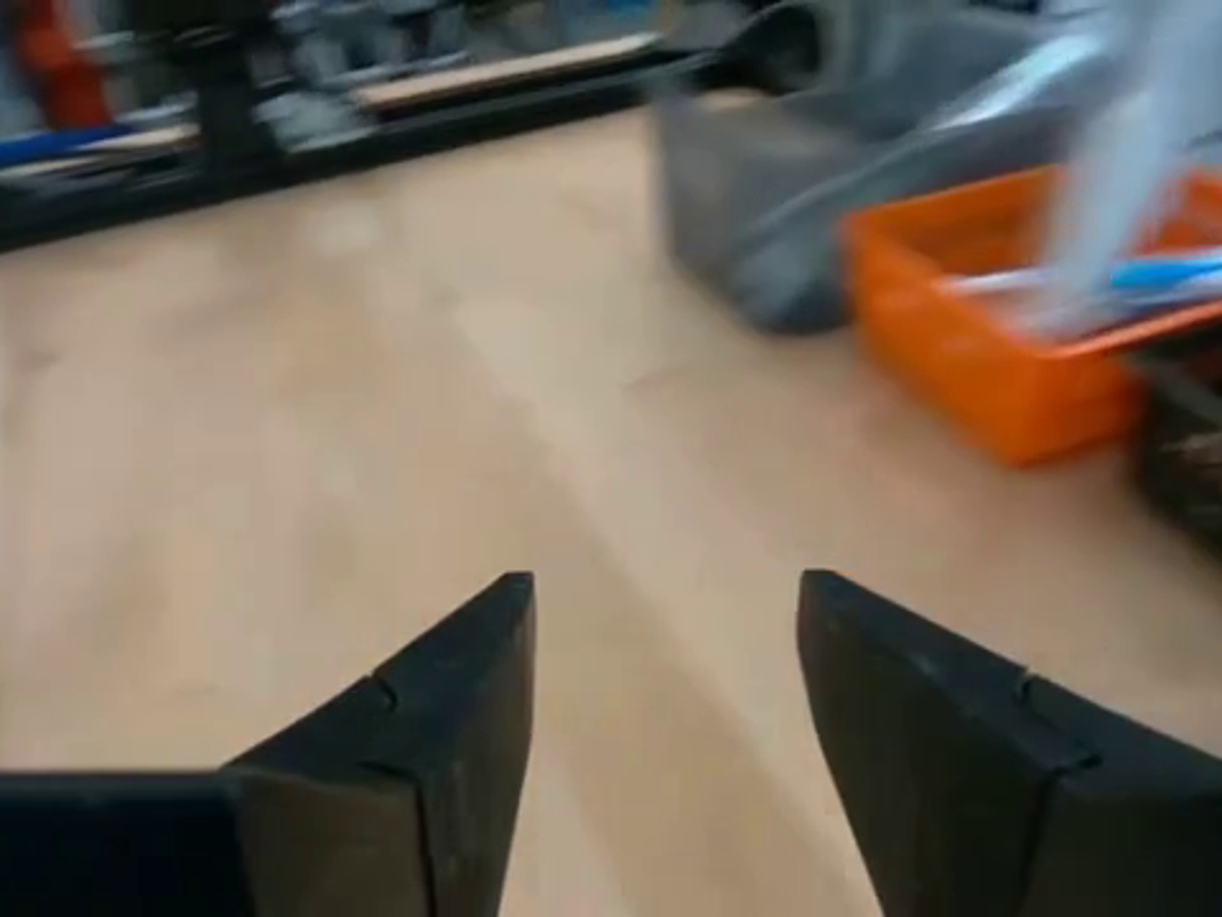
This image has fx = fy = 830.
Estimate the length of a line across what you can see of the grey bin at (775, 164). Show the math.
Physical size ≈ 17.7 cm
Opposite edges: (663, 218), (1068, 128)
Size in the image = √((1068 − 663)² + (218 − 128)²) = 415 px
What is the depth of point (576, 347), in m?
0.364
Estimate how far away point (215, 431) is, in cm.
33.4
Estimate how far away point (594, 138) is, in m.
0.563
